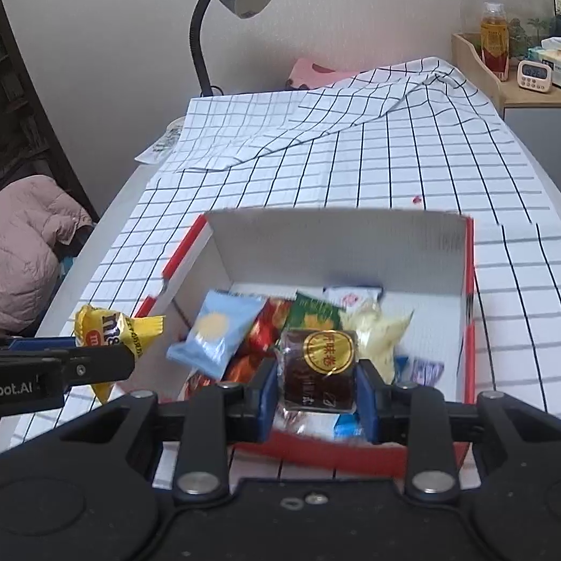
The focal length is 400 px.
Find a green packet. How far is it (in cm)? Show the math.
Location: (309, 312)
Opposite edges: (290, 310), (340, 312)
Size in pixels = √((340 − 290)² + (312 − 310)²) = 50 px
Real size ≈ 5.0 cm
Distance from the camera = focal length × real size / size in pixels = 400 × 5.0 / 50 = 40.0 cm
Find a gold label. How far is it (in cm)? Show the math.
Location: (327, 351)
Opposite edges: (303, 354), (353, 351)
Size in pixels = √((353 − 303)² + (354 − 351)²) = 50 px
Real size ≈ 1.8 cm
Distance from the camera = focal length × real size / size in pixels = 400 × 1.8 / 50 = 14.4 cm
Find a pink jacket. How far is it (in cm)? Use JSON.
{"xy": [0, 266], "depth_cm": 81.7}
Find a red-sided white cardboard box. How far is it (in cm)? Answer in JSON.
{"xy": [279, 252], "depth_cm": 44.2}
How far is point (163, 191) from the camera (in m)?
0.71
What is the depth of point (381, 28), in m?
0.89
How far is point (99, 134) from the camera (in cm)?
110.0
